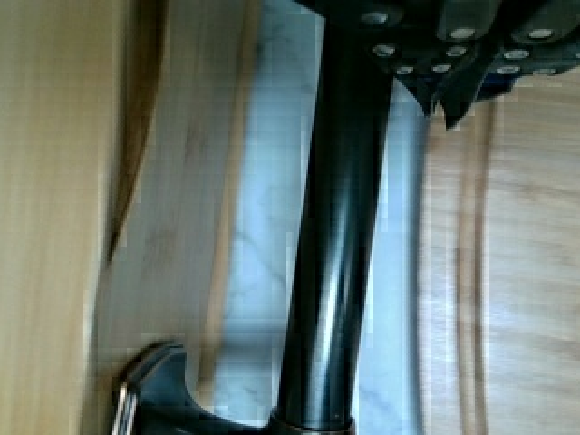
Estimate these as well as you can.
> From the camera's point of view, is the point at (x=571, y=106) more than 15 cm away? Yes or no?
yes
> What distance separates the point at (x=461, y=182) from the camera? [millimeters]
It's roughly 216 mm from the lens.
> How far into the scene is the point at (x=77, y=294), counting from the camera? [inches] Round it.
About 5 in.
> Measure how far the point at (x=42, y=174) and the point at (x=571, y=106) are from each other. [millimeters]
roughly 186 mm
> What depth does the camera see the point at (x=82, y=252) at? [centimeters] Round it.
That's 12 cm.
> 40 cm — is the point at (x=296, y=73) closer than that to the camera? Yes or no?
yes
